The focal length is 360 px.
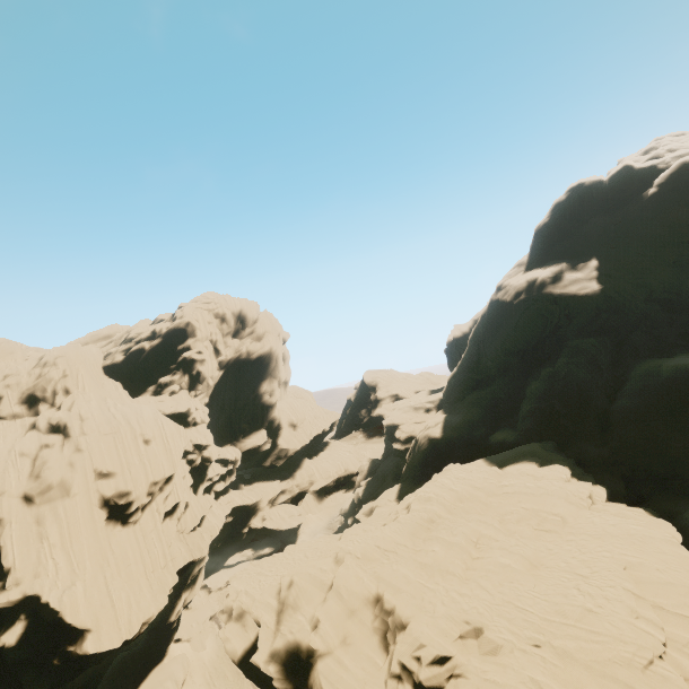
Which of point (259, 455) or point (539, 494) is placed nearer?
point (539, 494)

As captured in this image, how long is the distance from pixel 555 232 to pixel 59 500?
2595 inches

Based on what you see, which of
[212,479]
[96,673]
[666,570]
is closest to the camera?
[666,570]

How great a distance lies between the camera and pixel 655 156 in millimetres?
53186

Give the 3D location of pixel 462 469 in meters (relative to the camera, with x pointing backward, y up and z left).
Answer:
(-35.18, -12.05, -11.35)

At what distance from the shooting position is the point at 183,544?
43.4m

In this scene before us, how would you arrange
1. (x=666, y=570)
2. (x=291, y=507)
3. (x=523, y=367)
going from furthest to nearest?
1. (x=291, y=507)
2. (x=523, y=367)
3. (x=666, y=570)

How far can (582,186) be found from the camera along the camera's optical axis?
49.4 metres

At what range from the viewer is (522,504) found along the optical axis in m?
28.4

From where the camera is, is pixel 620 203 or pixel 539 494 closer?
pixel 539 494

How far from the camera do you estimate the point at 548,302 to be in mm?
41802

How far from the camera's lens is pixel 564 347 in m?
40.7

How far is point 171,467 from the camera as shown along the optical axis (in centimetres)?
4405

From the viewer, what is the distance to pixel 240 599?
32.5 m

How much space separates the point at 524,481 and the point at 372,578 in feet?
49.0

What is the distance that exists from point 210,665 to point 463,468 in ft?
136

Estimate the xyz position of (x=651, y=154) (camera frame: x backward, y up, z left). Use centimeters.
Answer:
(-5433, 2857, -4600)

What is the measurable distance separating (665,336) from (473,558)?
3117 centimetres

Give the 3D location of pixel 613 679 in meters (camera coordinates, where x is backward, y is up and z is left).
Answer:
(-15.82, -14.34, -11.52)

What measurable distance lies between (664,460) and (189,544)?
50.1 meters

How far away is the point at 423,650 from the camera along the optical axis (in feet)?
64.8

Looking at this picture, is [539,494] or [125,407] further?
[125,407]

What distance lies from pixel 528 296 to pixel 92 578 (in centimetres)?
5308
